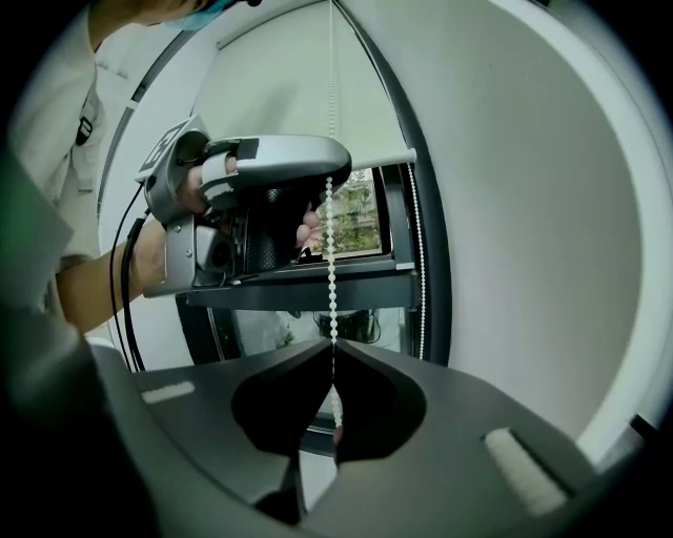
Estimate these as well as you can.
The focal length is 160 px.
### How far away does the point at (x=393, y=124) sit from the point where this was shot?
roughly 8.9 in

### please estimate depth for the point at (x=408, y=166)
roughly 9.5 in

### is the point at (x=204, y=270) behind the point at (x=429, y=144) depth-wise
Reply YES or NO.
NO

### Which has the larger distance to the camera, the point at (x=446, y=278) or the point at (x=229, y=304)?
the point at (x=229, y=304)

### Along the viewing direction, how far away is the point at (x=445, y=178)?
roughly 7.5 in

